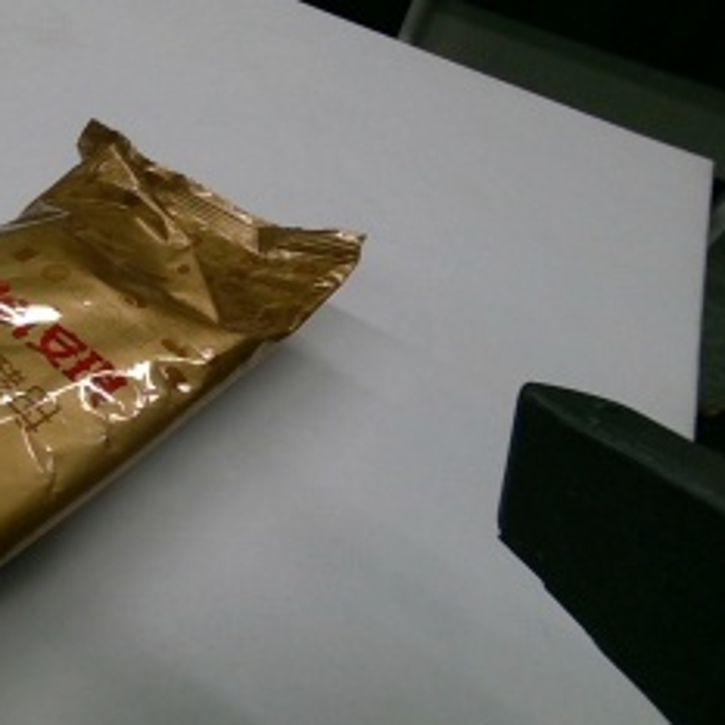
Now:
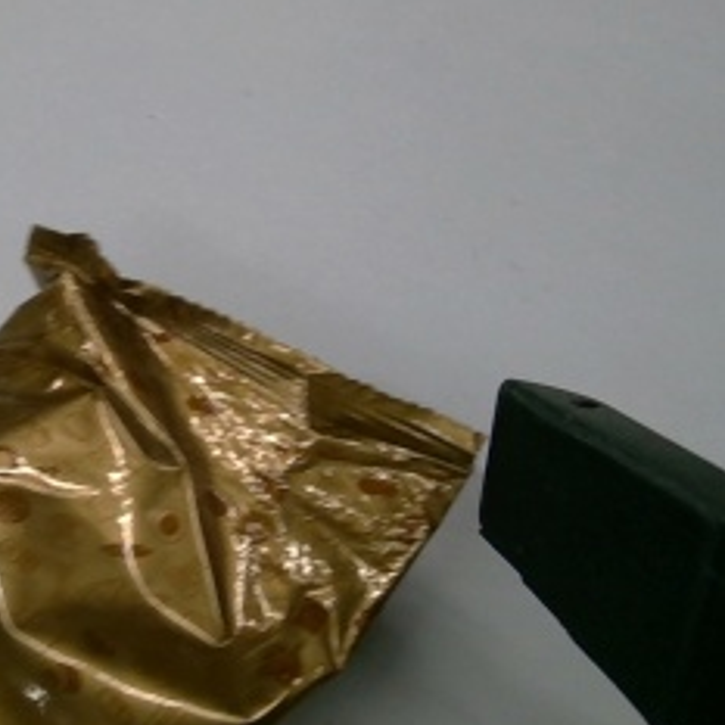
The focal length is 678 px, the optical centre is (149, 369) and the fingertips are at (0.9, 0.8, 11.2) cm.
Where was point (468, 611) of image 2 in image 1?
[330, 363]
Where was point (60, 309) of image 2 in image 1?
[110, 162]
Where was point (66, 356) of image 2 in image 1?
[113, 191]
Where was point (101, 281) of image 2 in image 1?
[134, 157]
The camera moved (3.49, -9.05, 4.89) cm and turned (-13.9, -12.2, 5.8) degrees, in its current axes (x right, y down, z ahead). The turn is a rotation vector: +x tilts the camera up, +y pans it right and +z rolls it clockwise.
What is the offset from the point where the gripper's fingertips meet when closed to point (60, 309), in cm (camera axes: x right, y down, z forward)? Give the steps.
Match in image 1: (110, 162)
Lens distortion: small
Without the rotation = (110, 162) rotated by (13.9, 12.2, -5.8) degrees = (227, -41)
Parallax in y = -41 − 309 = -350 px
Pixels from centre = -41 − 369 = -410 px
Depth = (focal length × move down − pixels from centre × move ahead) / parallax = (678 × (-9.05) − (-410) × 4.89) / (-350) = (-6135.9 − (-2004.9)) / (-350) = -4131 / (-350) = 11.8 cm
Right of the camera = (x − centre x) × depth / focal length = (60 − 149) × 11.8 / 678 = -1.5 cm
Down from the camera = (y − centre y) × depth / focal length = (309 − 369) × 11.8 / 678 = -1.0 cm
Offset = (right, down, depth) − fingertips = (-1.5, -1.0, 11.8) − (0.9, 0.8, 11.2) = (-2.4, -1.8, 0.6) cm
Between the fingers? maybe
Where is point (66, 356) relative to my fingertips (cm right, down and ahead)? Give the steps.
Match in image 1: (113, 191)
Lens distortion: small
Without the rotation = (113, 191) rotated by (13.9, 12.2, -5.8) degrees = (234, -6)
Parallax in y = -6 − 356 = -362 px
Pixels from centre = -6 − 369 = -375 px
Depth = (focal length × move down − pixels from centre × move ahead) / parallax = (678 × (-9.05) − (-375) × 4.89) / (-362) = (-6135.9 − (-1833.75)) / (-362) = -4302.15 / (-362) = 11.9 cm
Right of the camera = (x − centre x) × depth / focal length = (66 − 149) × 11.9 / 678 = -1.5 cm
Down from the camera = (y − centre y) × depth / focal length = (356 − 369) × 11.9 / 678 = -0.2 cm
Offset = (right, down, depth) − fingertips = (-1.5, -0.2, 11.9) − (0.9, 0.8, 11.2) = (-2.4, -1.0, 0.7) cm
Between the fingers? maybe
